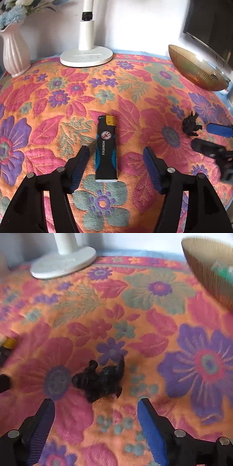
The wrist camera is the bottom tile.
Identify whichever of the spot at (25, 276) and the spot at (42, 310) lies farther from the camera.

the spot at (25, 276)

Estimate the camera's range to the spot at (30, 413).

12.8 cm

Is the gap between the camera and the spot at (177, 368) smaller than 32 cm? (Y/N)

Y

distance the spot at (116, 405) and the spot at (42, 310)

17.8 cm

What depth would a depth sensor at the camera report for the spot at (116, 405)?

13.4 cm

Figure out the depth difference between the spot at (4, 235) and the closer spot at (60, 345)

15.7 cm

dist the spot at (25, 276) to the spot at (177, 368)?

36.8 cm

